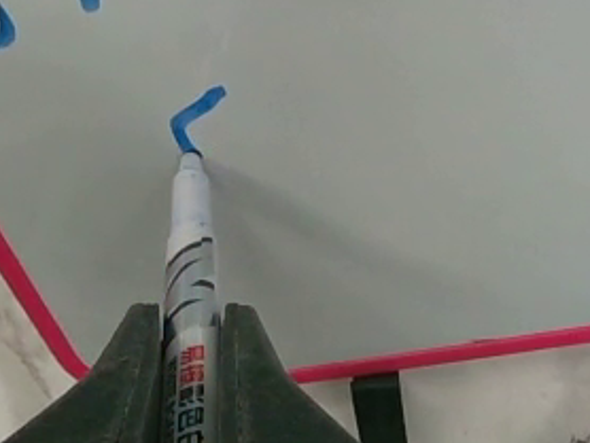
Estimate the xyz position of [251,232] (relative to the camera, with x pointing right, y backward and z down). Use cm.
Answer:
(-1.1, -20.7, 0.3)

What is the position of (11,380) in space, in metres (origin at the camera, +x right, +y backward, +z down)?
(-0.096, -0.277, 0.054)

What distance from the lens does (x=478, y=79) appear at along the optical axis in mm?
192

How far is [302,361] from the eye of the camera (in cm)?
23.3

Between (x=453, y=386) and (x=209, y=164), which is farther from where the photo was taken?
(x=453, y=386)

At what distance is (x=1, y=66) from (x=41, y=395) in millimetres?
135

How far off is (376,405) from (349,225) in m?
0.06

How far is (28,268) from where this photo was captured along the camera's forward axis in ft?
0.68

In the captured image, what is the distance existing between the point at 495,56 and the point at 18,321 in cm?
18.0

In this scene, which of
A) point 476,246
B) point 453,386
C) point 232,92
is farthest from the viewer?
point 453,386

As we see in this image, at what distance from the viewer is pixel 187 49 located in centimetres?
18.0

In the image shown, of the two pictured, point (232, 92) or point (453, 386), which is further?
point (453, 386)

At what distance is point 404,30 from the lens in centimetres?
18.3

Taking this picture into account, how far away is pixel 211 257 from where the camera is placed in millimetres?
154

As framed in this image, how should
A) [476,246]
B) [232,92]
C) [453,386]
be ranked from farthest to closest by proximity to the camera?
[453,386], [476,246], [232,92]

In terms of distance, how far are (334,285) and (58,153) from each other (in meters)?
0.08

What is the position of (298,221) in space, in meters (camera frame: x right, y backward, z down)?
(0.000, -0.207, 0.000)

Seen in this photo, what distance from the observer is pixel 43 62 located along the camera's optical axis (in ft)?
0.59

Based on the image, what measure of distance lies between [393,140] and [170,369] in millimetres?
96

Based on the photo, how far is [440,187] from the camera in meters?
0.20

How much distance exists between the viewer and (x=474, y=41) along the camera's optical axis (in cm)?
18.6

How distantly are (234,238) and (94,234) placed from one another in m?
0.04

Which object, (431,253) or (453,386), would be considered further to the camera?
(453,386)
